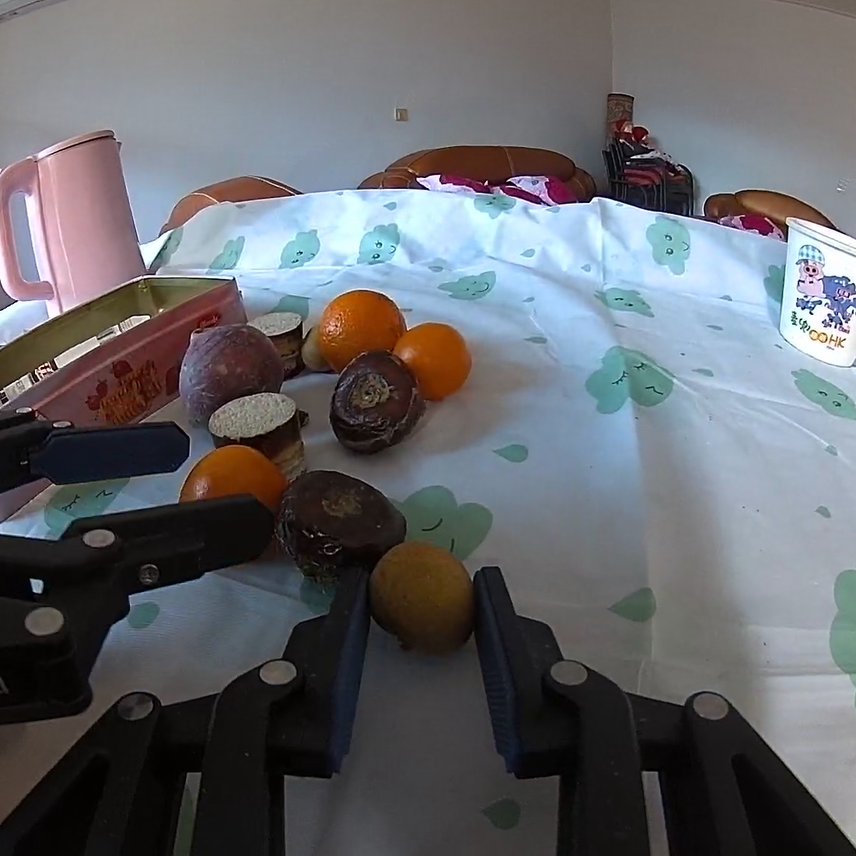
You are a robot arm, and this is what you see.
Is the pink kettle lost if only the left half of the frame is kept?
No.

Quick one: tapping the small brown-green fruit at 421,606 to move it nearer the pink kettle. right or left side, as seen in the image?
Right.

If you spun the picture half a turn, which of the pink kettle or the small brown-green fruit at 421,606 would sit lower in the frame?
The pink kettle.

